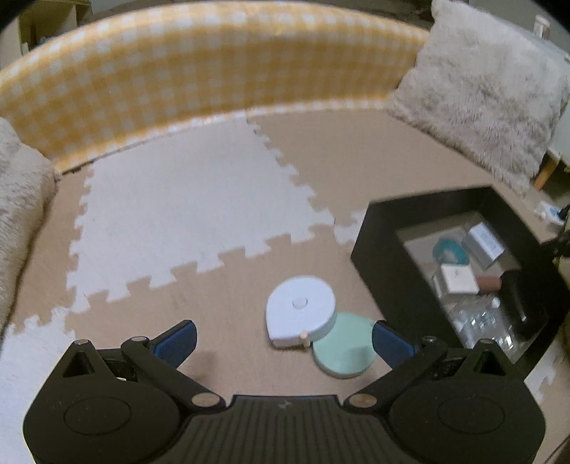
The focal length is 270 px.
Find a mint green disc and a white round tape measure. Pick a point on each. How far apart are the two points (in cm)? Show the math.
Mint green disc: at (344, 352), depth ~ 18.1 cm
White round tape measure: at (301, 311), depth ~ 18.9 cm
Offset in the image plane ~ 4.3 cm
Depth offset = 18.9 - 18.1 = 0.8 cm
Straight-line distance = sqrt(offset in the image plane**2 + depth offset**2) = sqrt(4.3**2 + 0.8**2) = 4.4 cm
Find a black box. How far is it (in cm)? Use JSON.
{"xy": [378, 246], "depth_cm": 19.8}
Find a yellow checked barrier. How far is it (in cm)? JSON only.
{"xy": [200, 68], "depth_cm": 31.0}
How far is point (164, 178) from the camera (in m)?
0.314
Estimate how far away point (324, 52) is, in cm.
35.1
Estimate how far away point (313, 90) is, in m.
0.432
